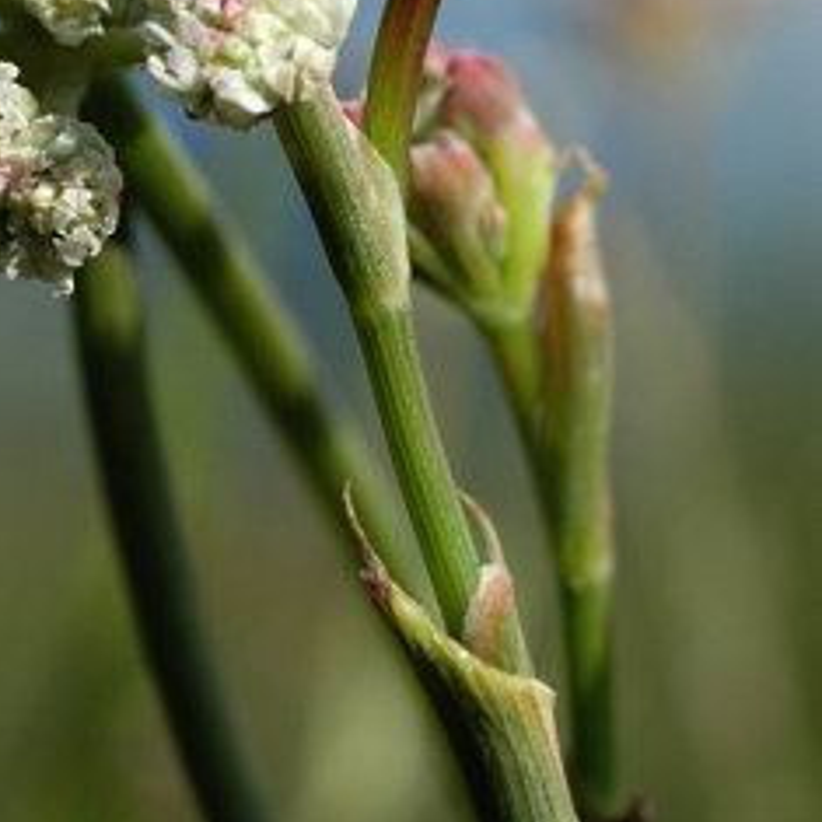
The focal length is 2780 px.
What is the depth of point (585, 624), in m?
0.127
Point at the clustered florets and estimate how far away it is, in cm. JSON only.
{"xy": [26, 183], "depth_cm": 10.8}
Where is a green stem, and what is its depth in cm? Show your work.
Pixel: (383, 337)
Endpoints: (320, 99), (515, 666)
Apparent size = sqrt((515 - 320)^2 + (666 - 99)^2) = 600 px
Real size ≈ 2.2 cm
Distance from the camera = focal length * real size / apparent size = 2780 * 2.2 / 600 = 10.2 cm
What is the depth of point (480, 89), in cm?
13.0
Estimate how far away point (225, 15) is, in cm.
10.3
